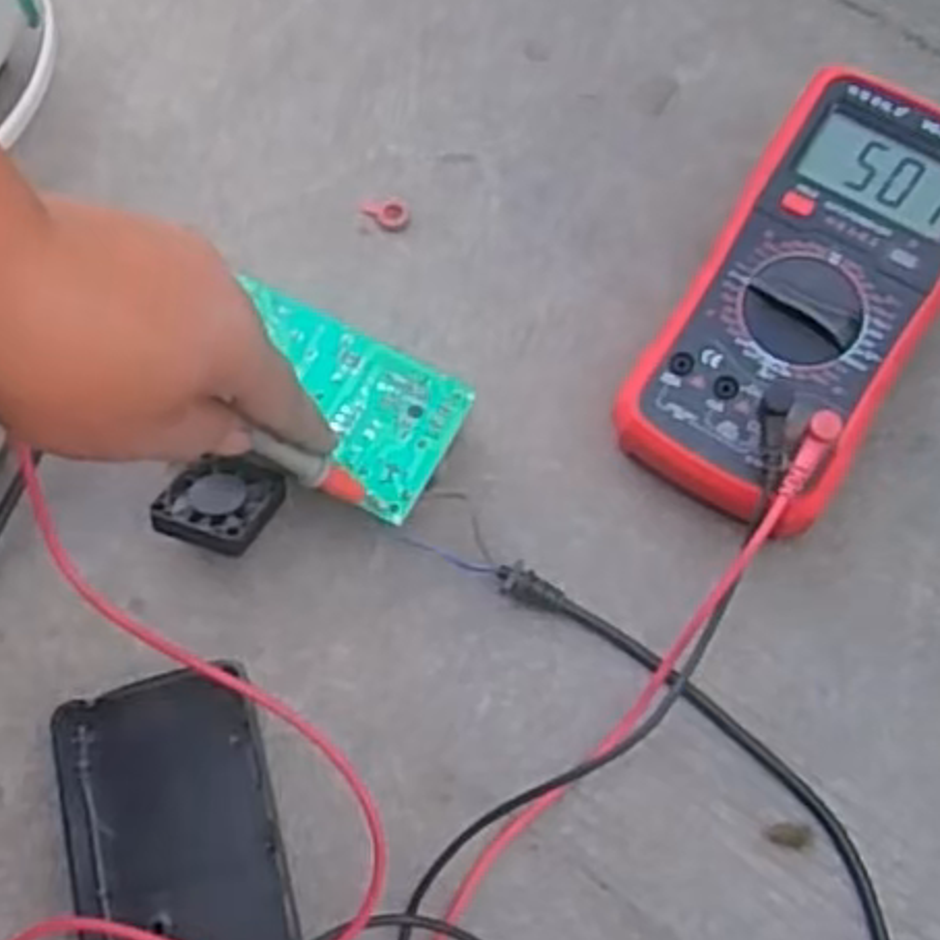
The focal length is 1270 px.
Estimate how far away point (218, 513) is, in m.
0.483
